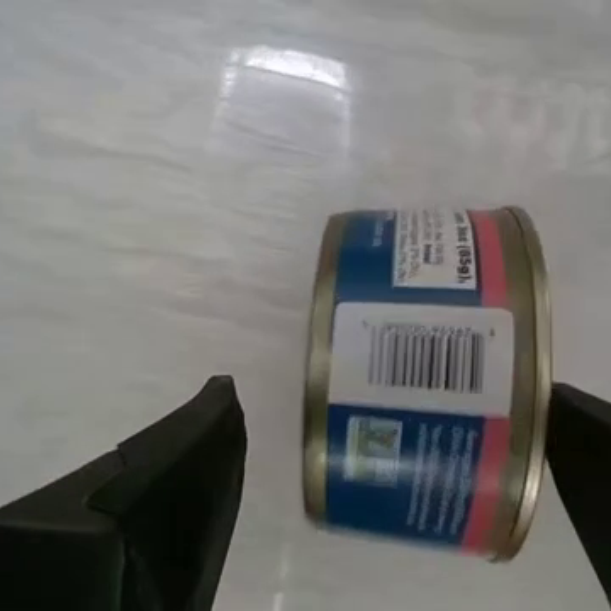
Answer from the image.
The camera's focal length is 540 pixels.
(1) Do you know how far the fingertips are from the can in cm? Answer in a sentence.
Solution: The separation between the fingertips and the can measures 1.8 cm.
